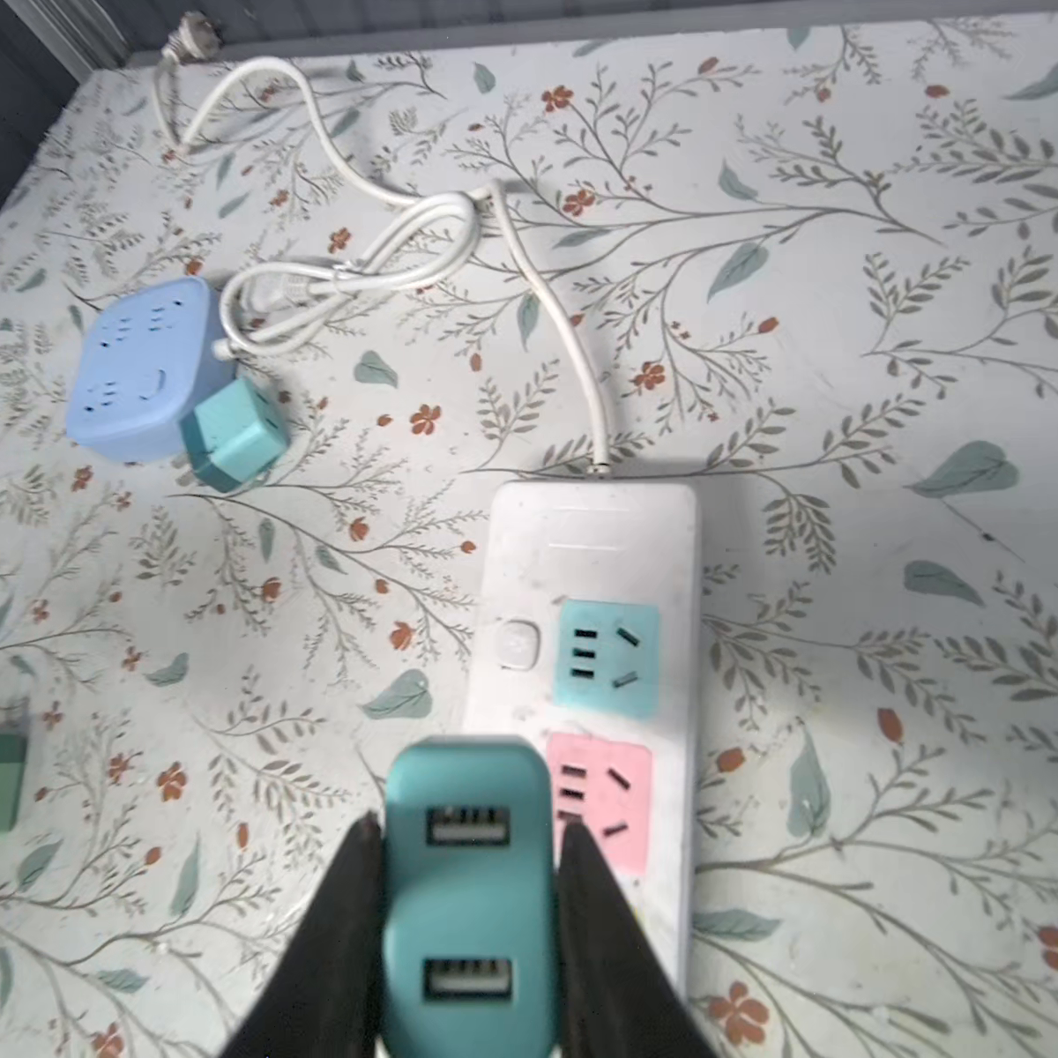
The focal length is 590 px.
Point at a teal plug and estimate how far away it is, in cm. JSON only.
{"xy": [235, 428], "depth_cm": 30.3}
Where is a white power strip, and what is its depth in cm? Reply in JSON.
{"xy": [583, 681], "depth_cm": 20.0}
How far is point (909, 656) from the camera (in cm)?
19.6
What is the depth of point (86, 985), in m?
0.260
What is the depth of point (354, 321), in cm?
33.6
